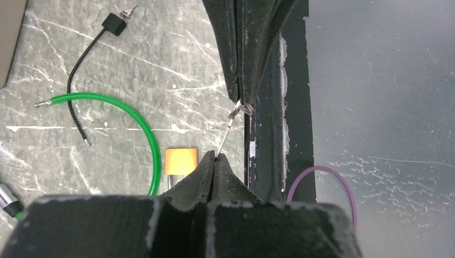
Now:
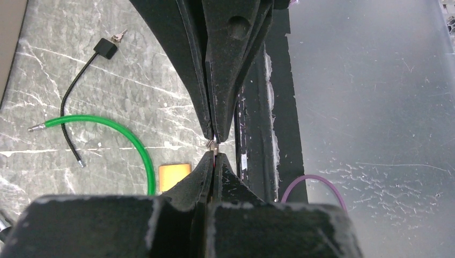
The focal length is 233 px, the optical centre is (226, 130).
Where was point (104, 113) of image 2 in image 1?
[111, 92]
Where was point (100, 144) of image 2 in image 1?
[106, 123]
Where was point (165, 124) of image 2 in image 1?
[173, 106]
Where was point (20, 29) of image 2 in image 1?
[27, 0]
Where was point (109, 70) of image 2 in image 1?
[117, 47]
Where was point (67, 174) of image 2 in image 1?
[73, 153]
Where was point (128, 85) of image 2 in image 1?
[136, 64]
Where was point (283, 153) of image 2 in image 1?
[293, 143]
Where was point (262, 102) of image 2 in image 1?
[274, 89]
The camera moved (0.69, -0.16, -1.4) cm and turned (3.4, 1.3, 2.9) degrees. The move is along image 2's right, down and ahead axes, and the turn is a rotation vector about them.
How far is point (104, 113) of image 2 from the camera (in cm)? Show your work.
Same point in image 1: (111, 92)
Lens distortion: small
Without the rotation = (111, 92) rotated by (-3.4, -1.3, -2.9) degrees = (104, 112)
Disparity in y = 112 - 113 = -1 px, too small to triangulate
Estimated depth ≈ 44.6 cm
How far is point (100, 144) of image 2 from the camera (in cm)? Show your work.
Same point in image 1: (106, 123)
Lens distortion: small
Without the rotation = (106, 123) rotated by (-3.4, -1.3, -2.9) degrees = (99, 143)
Disparity in x = 99 - 100 = -1 px, too small to triangulate
Estimated depth ≈ 43.1 cm
